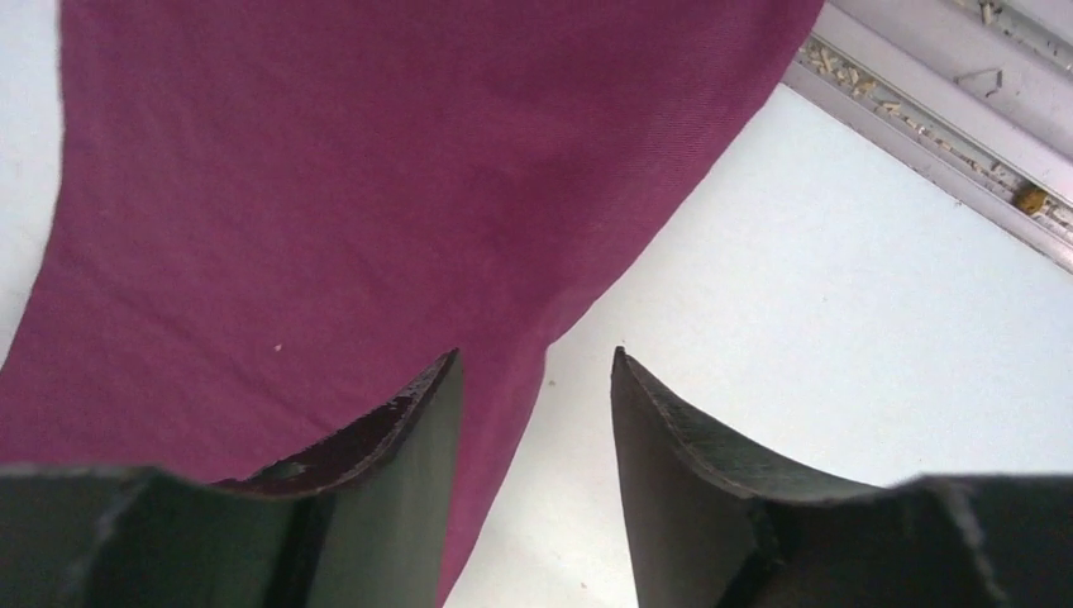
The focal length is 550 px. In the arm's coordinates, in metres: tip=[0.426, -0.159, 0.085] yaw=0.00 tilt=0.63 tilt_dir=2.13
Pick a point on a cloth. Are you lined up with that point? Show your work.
Cloth: pixel (373, 177)
Spot straight below the gripper: (601, 288)
Offset right in the picture: about -0.097 m
Offset up in the picture: about 0.037 m
Picture right, in the arm's axes = (cos(yaw), sin(yaw)) = (cos(0.00), sin(0.00)) = (1.000, 0.000)
Picture up, in the arm's axes = (-sin(yaw), cos(yaw)) = (0.000, 1.000)
Move = offset right * picture right + offset up * picture up = -0.097 * (1.000, 0.000) + 0.037 * (0.000, 1.000) = (-0.097, 0.037) m
New position = tip + move = (0.426, -0.159) + (-0.097, 0.037) = (0.329, -0.122) m
Distance to move = sqrt((-0.097)^2 + 0.037^2) = 0.104 m
Lined up (within 0.02 m)? 0.104 >= 0.02, so no
